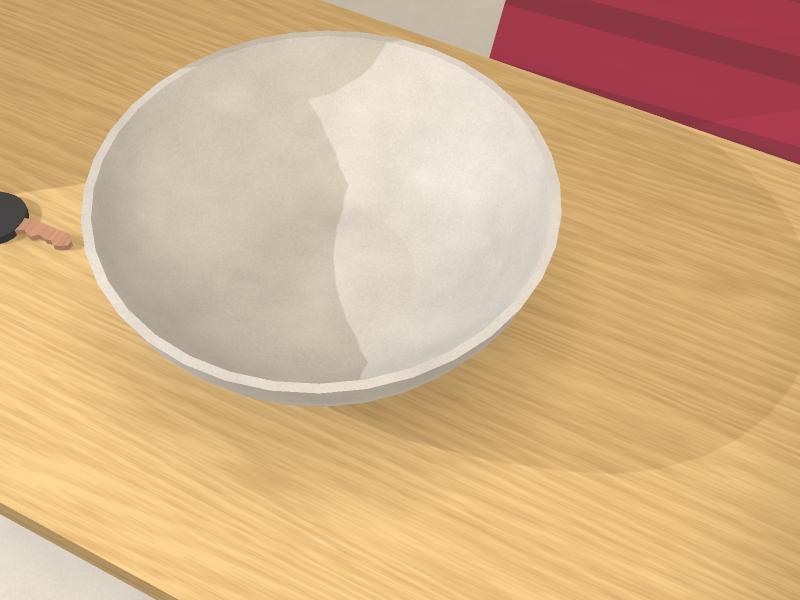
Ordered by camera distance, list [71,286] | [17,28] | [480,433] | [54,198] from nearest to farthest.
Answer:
[480,433]
[71,286]
[54,198]
[17,28]

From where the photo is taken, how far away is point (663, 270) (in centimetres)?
34.6

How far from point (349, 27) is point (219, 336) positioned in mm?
173

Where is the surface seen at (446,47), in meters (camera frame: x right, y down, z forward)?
(0.020, -0.109, 0.414)

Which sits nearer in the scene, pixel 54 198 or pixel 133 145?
pixel 133 145

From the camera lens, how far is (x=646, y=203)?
36.4cm

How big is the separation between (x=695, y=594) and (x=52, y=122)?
0.294 m

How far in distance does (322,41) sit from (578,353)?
14.3 cm

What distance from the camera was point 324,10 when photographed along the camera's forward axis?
42.7 cm

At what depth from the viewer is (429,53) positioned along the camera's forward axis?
338 millimetres

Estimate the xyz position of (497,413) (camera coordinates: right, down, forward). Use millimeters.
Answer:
(32, 37, 311)

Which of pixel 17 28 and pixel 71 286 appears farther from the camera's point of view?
pixel 17 28

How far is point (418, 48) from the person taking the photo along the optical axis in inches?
13.35

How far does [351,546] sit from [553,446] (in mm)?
71

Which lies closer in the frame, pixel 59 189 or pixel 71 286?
pixel 71 286

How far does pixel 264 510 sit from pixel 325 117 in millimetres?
149

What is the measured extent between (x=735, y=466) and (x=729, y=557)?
31 mm

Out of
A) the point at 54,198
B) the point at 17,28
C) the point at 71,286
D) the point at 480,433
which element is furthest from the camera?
the point at 17,28

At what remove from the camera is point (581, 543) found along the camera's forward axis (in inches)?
11.26

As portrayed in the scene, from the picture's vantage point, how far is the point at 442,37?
443 mm

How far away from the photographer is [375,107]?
0.355 metres

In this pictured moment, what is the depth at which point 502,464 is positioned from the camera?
0.986 feet

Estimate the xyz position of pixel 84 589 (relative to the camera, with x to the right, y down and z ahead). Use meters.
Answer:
(-0.096, 0.088, 0.292)
